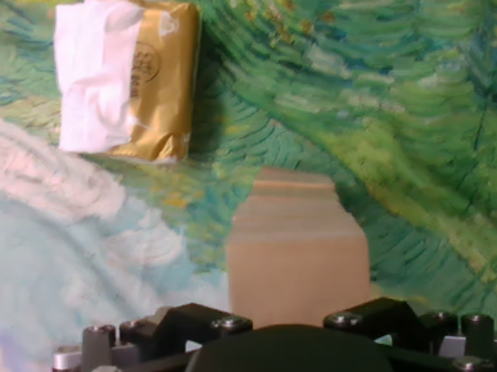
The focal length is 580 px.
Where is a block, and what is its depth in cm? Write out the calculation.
Position in the image: (298, 244)
Endpoints: (226, 248), (366, 245)
Size in pixels = sqrt((366 - 226)^2 + (248 - 245)^2) = 140 px
Physical size: about 6.0 cm
Distance = focal length * physical size / size in pixels = 580 * 6.0 / 140 = 24.9 cm
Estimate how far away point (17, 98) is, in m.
0.526
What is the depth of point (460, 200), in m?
0.541
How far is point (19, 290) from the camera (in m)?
0.532
